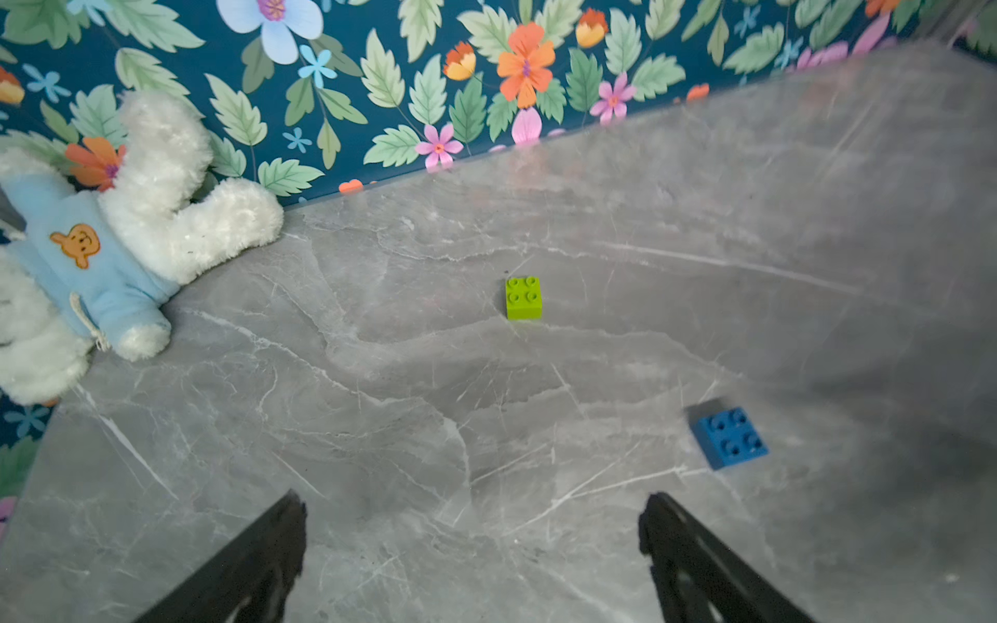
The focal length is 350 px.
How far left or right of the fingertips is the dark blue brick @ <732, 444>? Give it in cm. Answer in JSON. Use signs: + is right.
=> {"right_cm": 17.0}
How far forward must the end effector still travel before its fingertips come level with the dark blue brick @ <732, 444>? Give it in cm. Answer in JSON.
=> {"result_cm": 11.1}
